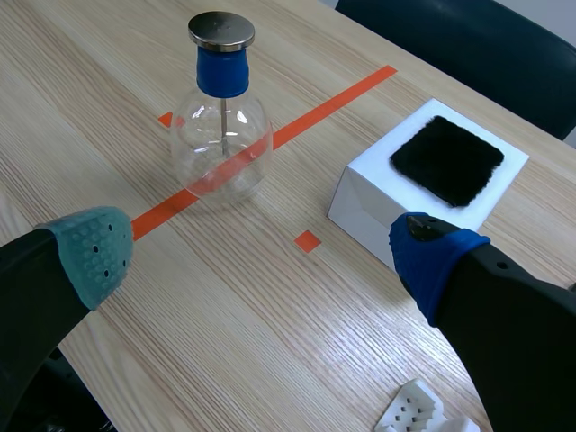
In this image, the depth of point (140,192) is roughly 14 in.
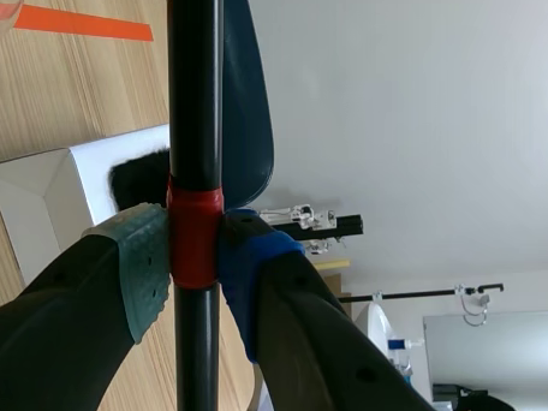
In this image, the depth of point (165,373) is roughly 20 in.
